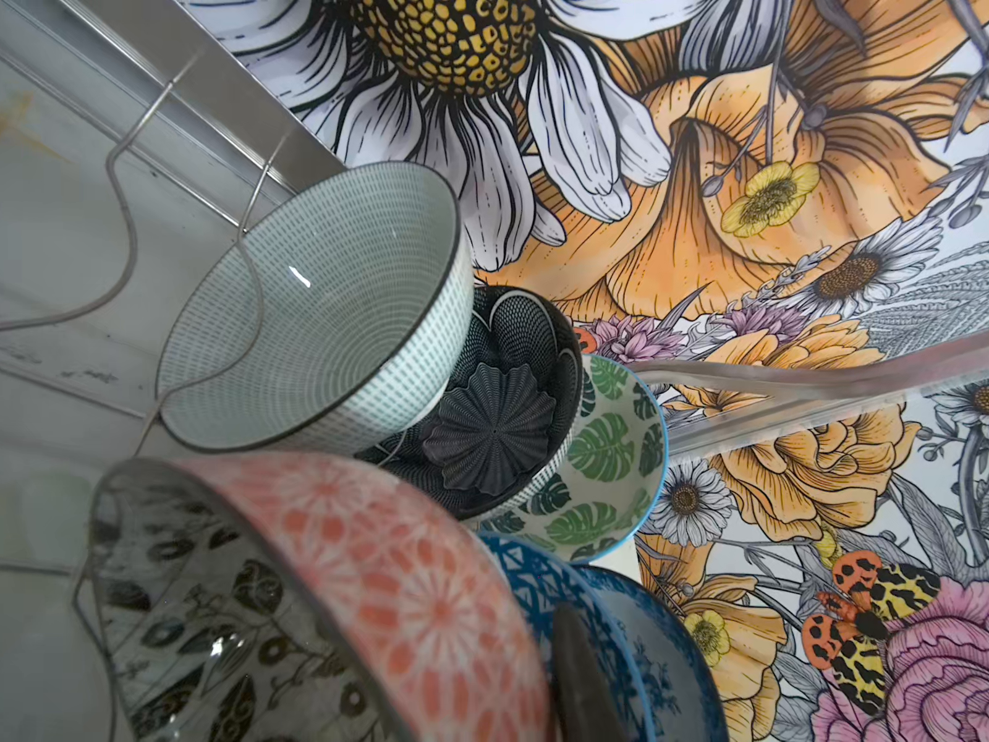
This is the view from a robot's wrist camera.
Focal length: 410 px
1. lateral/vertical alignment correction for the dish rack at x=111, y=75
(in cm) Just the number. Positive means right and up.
[-16.4, +11.9]
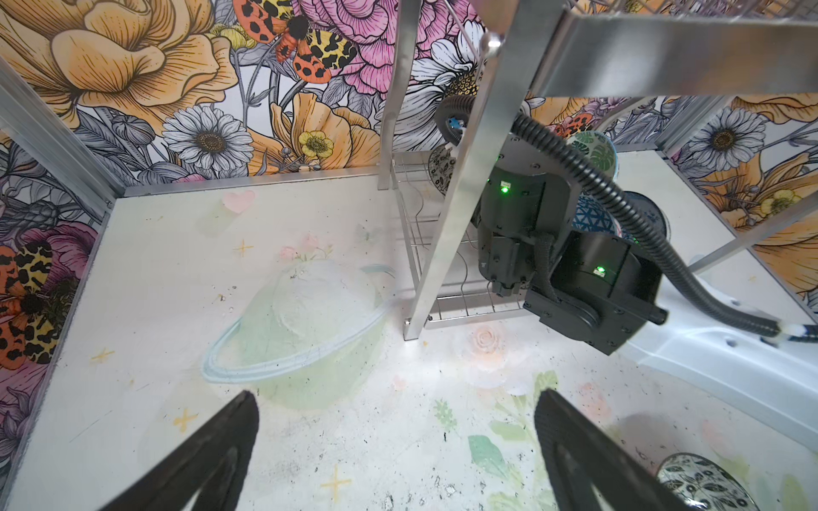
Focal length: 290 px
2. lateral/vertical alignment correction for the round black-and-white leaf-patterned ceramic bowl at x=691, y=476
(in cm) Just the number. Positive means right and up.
[+33.0, -27.1]
